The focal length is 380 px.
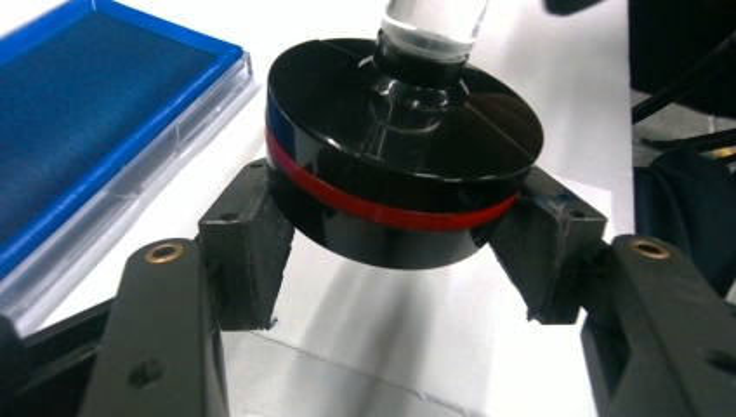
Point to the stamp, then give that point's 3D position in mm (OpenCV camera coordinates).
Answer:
[403,152], at (5, -9, 57)

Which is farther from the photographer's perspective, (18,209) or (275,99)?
(18,209)

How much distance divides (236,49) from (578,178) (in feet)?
0.534

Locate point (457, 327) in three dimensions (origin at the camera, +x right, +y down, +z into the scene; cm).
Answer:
(3.0, 3.9, 12.5)

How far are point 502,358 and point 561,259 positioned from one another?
71mm

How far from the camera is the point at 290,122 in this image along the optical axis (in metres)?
0.058

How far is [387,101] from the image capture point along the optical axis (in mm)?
65

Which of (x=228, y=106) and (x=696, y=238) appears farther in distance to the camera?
(x=696, y=238)

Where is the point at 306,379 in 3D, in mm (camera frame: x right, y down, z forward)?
(-18, 51, 112)

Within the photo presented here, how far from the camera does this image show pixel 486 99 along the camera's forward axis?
0.072m

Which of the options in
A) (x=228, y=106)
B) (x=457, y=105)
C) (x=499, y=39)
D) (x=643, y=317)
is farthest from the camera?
(x=499, y=39)

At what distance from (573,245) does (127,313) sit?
6.5 centimetres

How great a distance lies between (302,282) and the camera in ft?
0.420

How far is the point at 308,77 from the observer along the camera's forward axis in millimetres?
67

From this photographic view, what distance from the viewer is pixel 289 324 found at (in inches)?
4.72

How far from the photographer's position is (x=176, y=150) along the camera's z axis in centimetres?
15.0

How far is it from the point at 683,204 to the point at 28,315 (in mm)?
347

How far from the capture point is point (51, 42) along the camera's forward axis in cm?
15.9
